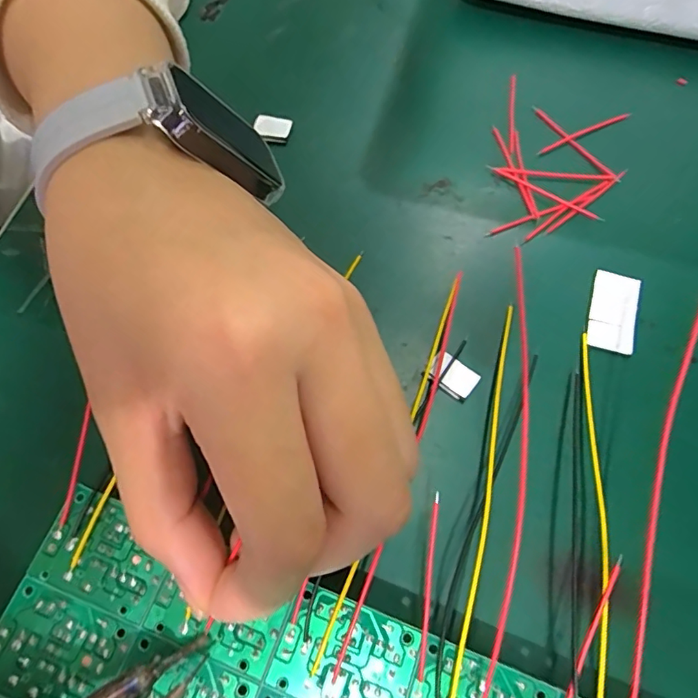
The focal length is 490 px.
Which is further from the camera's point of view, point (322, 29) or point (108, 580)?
point (322, 29)

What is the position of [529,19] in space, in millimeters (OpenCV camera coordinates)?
(83, -152, 227)

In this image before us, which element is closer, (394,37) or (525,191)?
(525,191)

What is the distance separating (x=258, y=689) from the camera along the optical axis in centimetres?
12.4

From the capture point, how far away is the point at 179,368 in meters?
0.089

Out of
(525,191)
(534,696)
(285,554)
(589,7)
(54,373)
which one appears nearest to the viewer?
(285,554)

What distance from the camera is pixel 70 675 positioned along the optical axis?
125 millimetres

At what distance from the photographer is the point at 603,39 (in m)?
0.223

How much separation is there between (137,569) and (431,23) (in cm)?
25.1

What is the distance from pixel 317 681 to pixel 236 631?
0.079 ft

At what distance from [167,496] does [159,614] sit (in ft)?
0.127

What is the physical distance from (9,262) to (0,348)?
1.33 inches

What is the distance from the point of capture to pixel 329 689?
0.405 feet

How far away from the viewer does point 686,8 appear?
0.206 metres

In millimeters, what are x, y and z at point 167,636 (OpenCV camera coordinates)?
(-47, 75, 129)

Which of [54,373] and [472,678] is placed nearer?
[472,678]

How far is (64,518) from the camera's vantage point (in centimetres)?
13.8

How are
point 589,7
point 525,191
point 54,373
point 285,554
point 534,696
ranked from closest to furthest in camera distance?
point 285,554 → point 534,696 → point 54,373 → point 525,191 → point 589,7

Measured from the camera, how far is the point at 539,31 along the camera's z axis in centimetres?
22.6

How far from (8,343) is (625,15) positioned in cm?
28.2

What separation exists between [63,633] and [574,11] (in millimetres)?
296

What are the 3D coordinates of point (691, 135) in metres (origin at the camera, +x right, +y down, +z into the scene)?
(0.145, -0.091, 0.209)

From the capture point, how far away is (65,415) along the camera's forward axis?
0.163 metres
